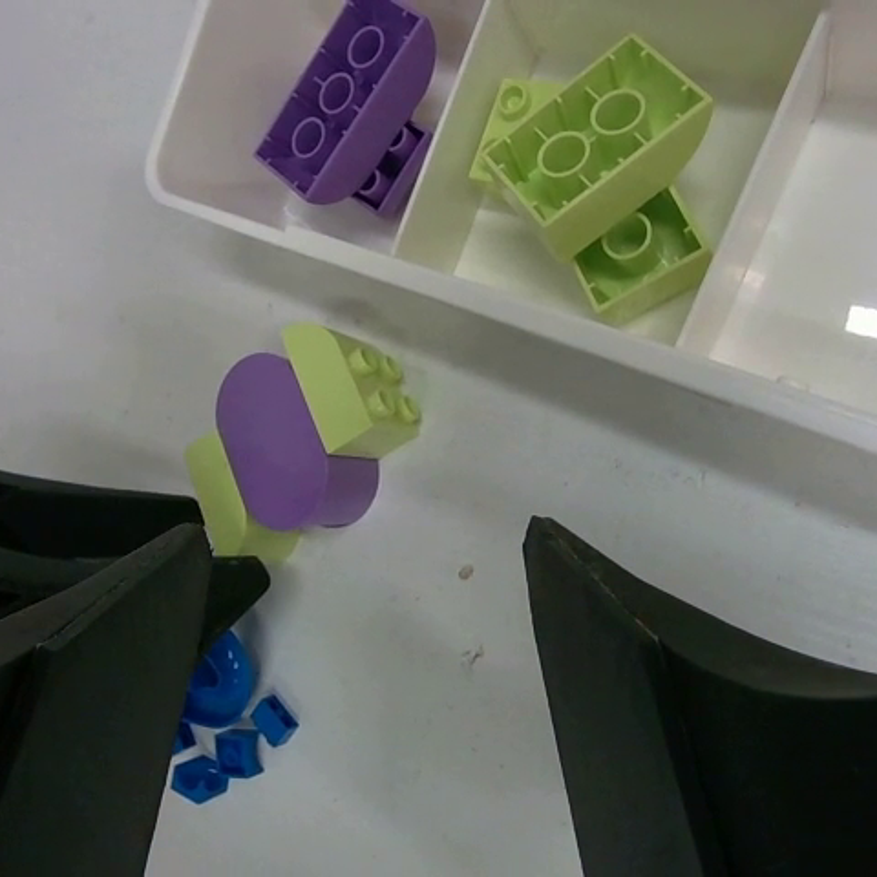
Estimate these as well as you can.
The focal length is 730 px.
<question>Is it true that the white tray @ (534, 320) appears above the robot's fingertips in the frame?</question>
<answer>Yes.</answer>
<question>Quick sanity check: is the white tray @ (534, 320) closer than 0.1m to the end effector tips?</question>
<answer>Yes</answer>
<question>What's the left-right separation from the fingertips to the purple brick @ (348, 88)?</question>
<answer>My estimate is 0.007m left.</answer>
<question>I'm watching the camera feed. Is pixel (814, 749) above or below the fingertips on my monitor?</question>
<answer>Pixel (814, 749) appears below the fingertips in the image.</answer>
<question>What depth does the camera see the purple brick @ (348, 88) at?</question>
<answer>About 0.227m.</answer>
